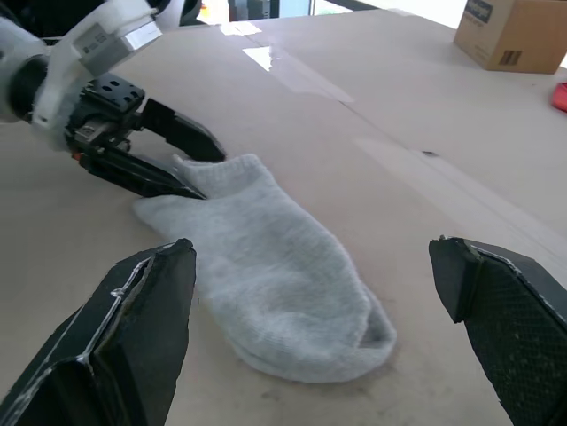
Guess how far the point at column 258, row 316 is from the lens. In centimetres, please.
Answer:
About 17.0 cm
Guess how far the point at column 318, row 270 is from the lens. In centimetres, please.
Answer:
About 19.2 cm
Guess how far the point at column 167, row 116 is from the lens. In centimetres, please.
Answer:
About 27.6 cm
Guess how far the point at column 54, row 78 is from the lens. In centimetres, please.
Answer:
About 21.2 cm
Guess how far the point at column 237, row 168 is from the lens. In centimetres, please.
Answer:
About 25.9 cm
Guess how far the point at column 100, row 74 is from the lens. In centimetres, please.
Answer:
About 22.0 cm
